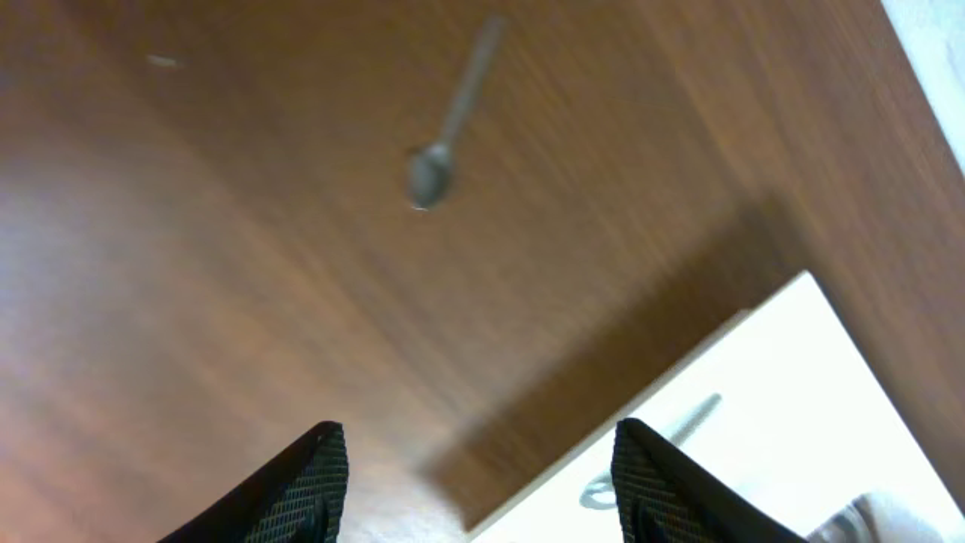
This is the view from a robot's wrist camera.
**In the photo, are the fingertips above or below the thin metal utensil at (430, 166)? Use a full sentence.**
The fingertips appear below the thin metal utensil at (430, 166) in the photo.

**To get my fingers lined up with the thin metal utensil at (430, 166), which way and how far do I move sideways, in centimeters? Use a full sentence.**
The lateral move that lines the hand up with the thin metal utensil at (430, 166) is 3.5 centimeters left.

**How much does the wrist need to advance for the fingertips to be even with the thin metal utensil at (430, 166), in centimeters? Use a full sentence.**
Along the tool axis, the thin metal utensil at (430, 166) sits beyond the tool tip by 24.6 centimeters.

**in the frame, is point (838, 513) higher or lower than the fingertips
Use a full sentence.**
In the frame, point (838, 513) appears lower than the fingertips.

